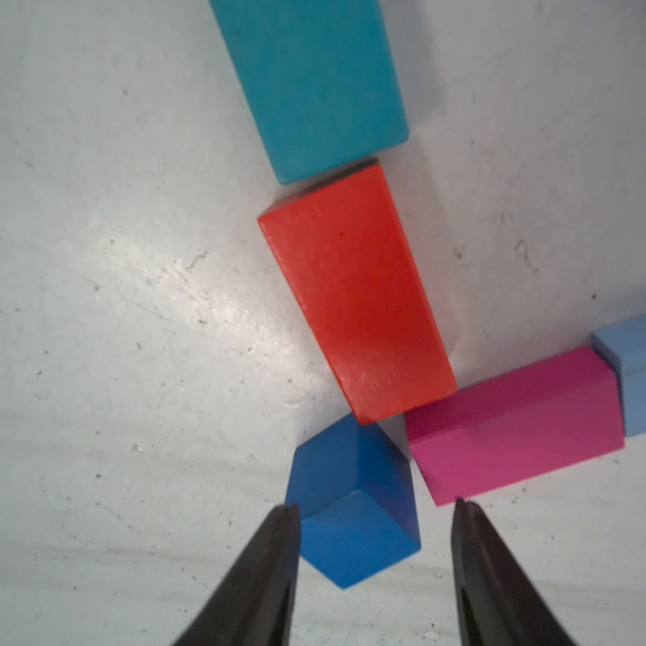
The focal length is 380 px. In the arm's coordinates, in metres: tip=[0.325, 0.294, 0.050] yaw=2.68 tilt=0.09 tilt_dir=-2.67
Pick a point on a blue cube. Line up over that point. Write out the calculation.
Blue cube: pixel (350, 499)
Spot straight below the gripper: (380, 502)
Offset right in the picture: about -0.008 m
Offset up in the picture: about 0.003 m
Picture right, in the arm's axes = (cos(yaw), sin(yaw)) = (cos(2.68), sin(2.68)) = (-0.895, 0.445)
Picture up, in the arm's axes = (-sin(yaw), cos(yaw)) = (-0.445, -0.895)
Move = offset right * picture right + offset up * picture up = -0.008 * (-0.895, 0.445) + 0.003 * (-0.445, -0.895) = (0.006, -0.006) m
Target = tip + move = (0.325, 0.294) + (0.006, -0.006) = (0.331, 0.288) m
Distance to move = sqrt(0.006^2 + (-0.006)^2) = 0.008 m
Lined up before the move (within 0.02 m)? 0.008 < 0.02, so yes
